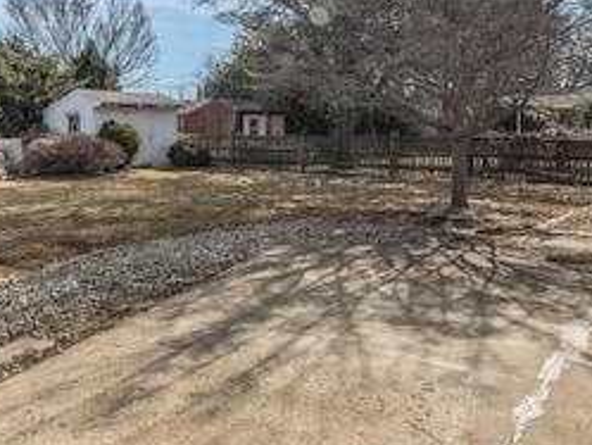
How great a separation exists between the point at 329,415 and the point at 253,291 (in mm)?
2611

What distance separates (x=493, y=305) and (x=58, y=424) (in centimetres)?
364

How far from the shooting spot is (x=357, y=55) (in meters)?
11.0

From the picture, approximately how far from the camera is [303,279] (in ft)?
22.2

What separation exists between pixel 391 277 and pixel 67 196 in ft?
29.3

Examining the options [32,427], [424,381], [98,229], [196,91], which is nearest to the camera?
[32,427]

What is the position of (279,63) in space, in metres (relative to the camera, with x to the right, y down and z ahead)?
(-0.31, -2.80, 12.55)

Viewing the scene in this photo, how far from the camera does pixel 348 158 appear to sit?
20181 mm

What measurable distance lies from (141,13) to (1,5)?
738 cm

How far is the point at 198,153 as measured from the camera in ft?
74.6

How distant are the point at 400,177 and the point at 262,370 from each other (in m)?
14.5

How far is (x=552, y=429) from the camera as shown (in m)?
3.66

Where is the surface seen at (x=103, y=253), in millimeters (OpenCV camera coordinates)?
(-2124, 318, 7952)

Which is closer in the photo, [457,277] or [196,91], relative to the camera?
[457,277]

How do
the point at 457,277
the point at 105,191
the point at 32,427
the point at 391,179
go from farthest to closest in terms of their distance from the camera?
the point at 391,179, the point at 105,191, the point at 457,277, the point at 32,427

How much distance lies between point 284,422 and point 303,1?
10035 millimetres

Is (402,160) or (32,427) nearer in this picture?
(32,427)

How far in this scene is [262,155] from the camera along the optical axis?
22.2 m

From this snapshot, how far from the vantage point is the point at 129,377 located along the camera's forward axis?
4169mm

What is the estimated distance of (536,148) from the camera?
16.1 m

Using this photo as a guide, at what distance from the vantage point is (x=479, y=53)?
9602mm

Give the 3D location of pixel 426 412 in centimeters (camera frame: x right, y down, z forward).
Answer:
(63, 91, 381)

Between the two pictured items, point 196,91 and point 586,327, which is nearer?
point 586,327
